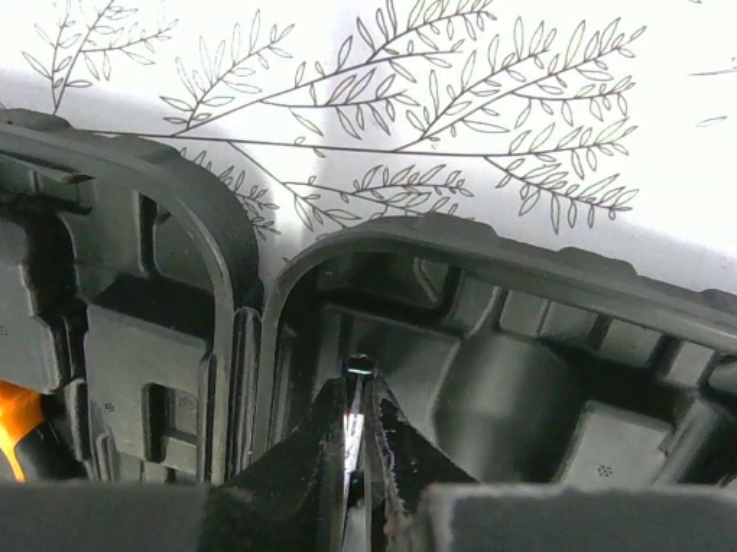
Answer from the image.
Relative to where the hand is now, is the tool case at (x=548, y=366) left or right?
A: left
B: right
B
